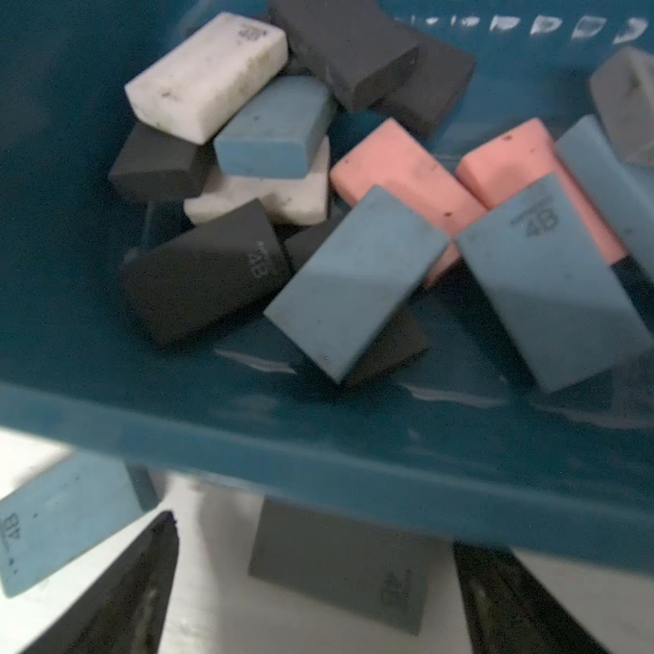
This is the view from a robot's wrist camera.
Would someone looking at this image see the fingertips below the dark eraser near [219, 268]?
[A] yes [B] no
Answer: A
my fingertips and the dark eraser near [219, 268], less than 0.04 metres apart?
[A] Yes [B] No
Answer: B
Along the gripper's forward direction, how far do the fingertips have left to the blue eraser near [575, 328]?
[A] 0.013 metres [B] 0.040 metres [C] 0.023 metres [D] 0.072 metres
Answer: A
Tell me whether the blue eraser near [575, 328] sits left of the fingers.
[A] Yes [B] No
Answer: B
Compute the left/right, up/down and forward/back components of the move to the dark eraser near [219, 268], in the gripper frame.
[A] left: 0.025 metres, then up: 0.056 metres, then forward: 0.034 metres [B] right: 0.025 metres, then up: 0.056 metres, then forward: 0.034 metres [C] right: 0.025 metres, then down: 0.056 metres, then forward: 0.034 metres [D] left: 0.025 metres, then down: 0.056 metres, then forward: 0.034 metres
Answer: A
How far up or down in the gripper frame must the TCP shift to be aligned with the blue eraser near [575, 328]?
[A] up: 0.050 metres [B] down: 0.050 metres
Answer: A
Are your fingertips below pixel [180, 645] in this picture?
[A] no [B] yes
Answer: A
